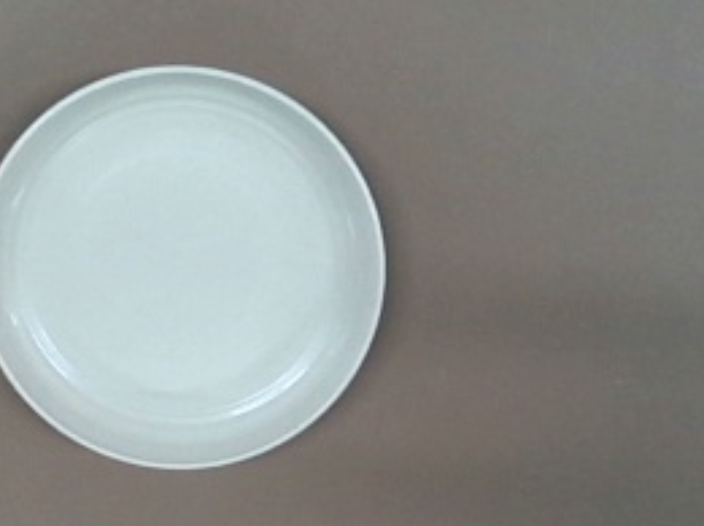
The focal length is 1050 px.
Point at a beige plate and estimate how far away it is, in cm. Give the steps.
Pixel: (179, 265)
Edge pixels: (179, 66), (179, 468)
Size in the image = 468 - 66 = 402 px
Physical size ~ 20.0 cm
Depth = focal length * physical size / size in the image = 1050 * 20.0 / 402 = 52.2 cm
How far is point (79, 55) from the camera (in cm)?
49.4
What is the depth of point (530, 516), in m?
0.575
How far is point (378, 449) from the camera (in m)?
0.562
